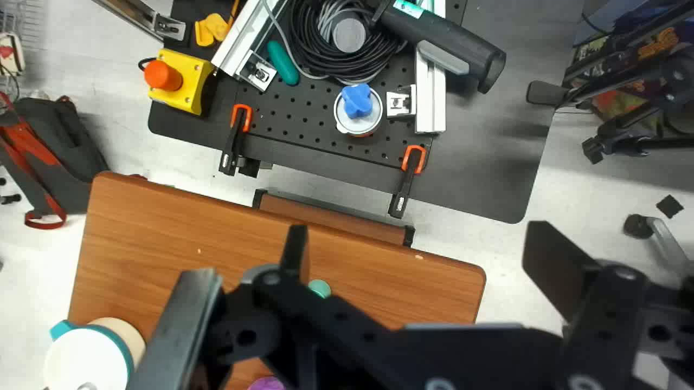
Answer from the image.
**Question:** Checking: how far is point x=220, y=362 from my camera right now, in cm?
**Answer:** 11.1 centimetres

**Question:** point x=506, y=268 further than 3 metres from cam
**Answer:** nope

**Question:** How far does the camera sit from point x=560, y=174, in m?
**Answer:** 1.241 metres

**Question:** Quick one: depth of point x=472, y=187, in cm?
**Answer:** 58.4 centimetres

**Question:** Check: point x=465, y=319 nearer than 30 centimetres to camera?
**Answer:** nope

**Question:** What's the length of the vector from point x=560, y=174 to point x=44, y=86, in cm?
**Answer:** 176.2 centimetres

